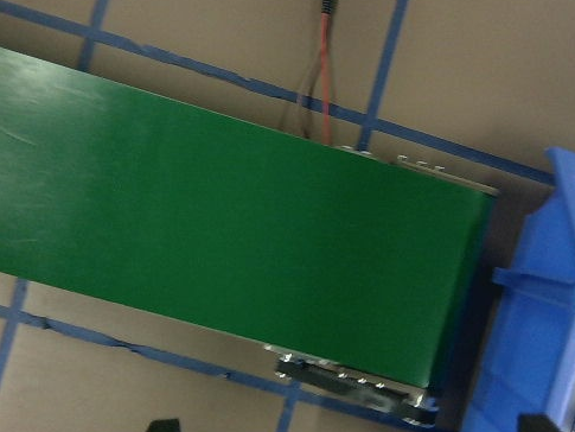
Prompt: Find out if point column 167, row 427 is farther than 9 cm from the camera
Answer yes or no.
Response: yes

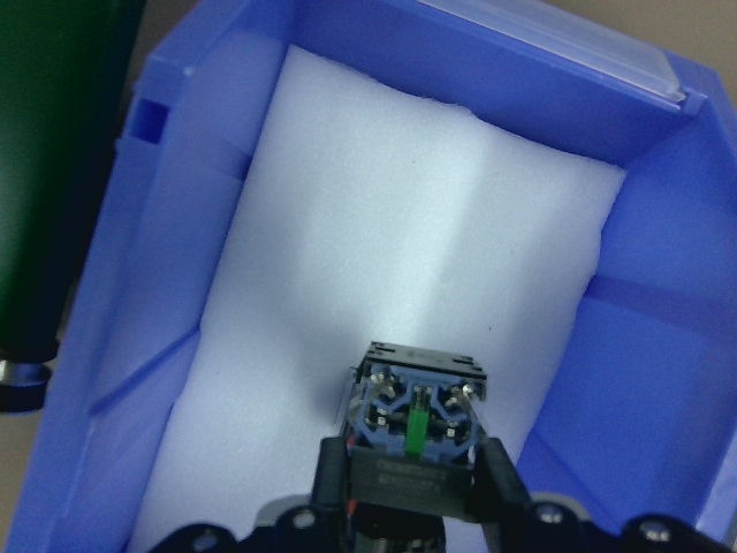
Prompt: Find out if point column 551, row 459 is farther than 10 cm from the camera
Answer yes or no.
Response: yes

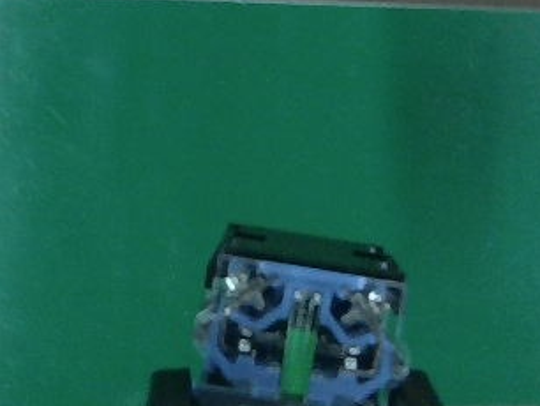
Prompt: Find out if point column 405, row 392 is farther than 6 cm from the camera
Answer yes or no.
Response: yes

